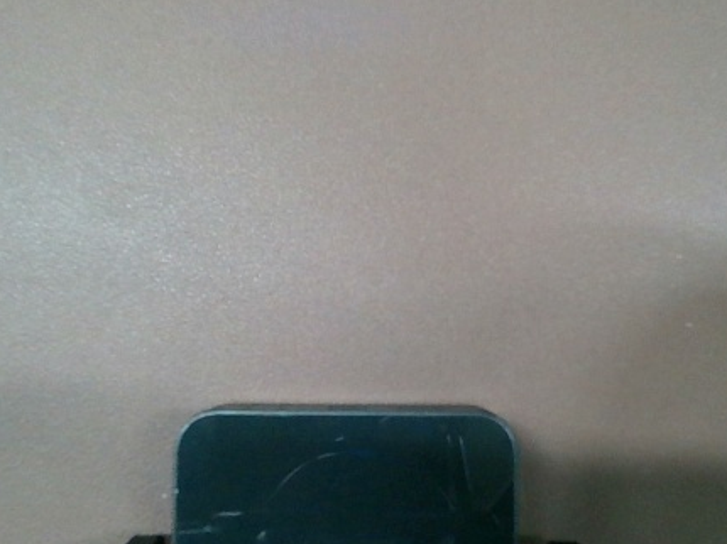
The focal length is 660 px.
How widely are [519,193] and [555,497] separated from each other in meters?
0.072

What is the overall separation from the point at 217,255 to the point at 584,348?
8.9 centimetres

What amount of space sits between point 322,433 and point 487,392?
41mm

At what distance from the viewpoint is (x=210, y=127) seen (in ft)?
0.530

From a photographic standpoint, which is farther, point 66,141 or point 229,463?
point 66,141

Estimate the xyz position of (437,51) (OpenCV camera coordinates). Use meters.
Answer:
(0.018, -0.053, 0.162)

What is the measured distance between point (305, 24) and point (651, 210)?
95 millimetres

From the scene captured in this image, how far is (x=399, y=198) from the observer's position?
15.7 cm

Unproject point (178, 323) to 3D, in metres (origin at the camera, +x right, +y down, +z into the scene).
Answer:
(-0.043, 0.012, 0.155)

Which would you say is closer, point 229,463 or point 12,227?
point 229,463

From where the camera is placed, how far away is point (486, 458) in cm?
13.3

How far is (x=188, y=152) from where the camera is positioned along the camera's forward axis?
0.528ft

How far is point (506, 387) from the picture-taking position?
0.492 ft

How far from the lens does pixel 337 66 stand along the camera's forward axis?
16.3cm

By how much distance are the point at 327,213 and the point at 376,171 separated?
0.051ft

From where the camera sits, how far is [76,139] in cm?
16.2

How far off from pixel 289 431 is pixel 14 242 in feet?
0.266

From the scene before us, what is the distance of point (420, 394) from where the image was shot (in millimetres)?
151

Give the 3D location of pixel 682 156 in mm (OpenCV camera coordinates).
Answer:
(77, -28, 156)

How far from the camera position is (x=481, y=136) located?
15.9 centimetres
